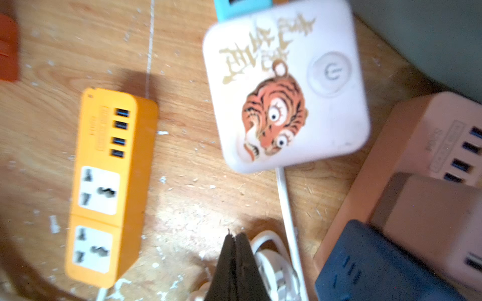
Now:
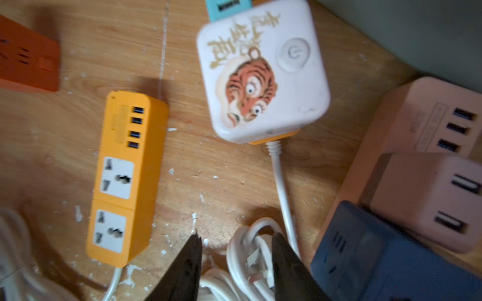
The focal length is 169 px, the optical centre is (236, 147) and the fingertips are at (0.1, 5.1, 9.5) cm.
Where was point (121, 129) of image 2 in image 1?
[101, 134]
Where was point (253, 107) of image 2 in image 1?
[277, 137]
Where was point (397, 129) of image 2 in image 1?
[412, 146]
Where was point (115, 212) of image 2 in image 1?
[98, 229]
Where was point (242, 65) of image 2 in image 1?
[263, 82]
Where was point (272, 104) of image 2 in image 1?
[300, 135]
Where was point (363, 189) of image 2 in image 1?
[372, 208]
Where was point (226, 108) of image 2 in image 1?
[242, 137]
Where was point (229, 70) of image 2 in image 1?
[246, 88]
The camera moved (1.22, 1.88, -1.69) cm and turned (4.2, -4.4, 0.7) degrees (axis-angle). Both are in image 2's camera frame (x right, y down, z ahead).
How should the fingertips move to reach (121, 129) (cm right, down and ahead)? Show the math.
Match in image 1: (101, 134)
Lens distortion: small
Without the rotation = (101, 134) rotated by (-4.2, 4.4, -0.7) degrees = (121, 148)
Shift in y = 148 − 129 = 19 px
Pixels from centre = 148 − 147 = 1 px
Depth = (focal length × move down − pixels from centre × move ahead) ÷ shift = (169 × 1.88 − 1 × (-1.69)) ÷ 19 = (317.72 − (-1.69)) ÷ 19 = 319.41 ÷ 19 = 16.8 cm
Right of the camera = (x − centre x) × depth ÷ focal length = (121 − 236) × 16.8 ÷ 169 = -11.4 cm
Down from the camera = (y − centre y) × depth ÷ focal length = (129 − 147) × 16.8 ÷ 169 = -1.8 cm
From the fingertips = (right, down, depth) − fingertips = (-11.4, -1.8, 16.8) − (0.1, 5.1, 9.5) = (-11.5, -6.9, 7.3) cm
Would the fingertips close on that exact spot? no
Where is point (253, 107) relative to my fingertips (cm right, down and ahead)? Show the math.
Match in image 1: (277, 137)
Lens distortion: small
Without the rotation = (277, 137) rotated by (-4.2, 4.4, -0.7) degrees = (291, 149)
Shift in y = 149 − 107 = 42 px
Pixels from centre = 149 − 147 = 2 px
Depth = (focal length × move down − pixels from centre × move ahead) ÷ shift = (169 × 1.88 − 2 × (-1.69)) ÷ 42 = (317.72 − (-3.38)) ÷ 42 = 321.1 ÷ 42 = 7.6 cm
Right of the camera = (x − centre x) × depth ÷ focal length = (253 − 236) × 7.6 ÷ 169 = 0.8 cm
Down from the camera = (y − centre y) × depth ÷ focal length = (107 − 147) × 7.6 ÷ 169 = -1.8 cm
From the fingertips = (right, down, depth) − fingertips = (0.8, -1.8, 7.6) − (0.1, 5.1, 9.5) = (0.7, -6.9, -1.9) cm
Would the fingertips close on that exact spot? no
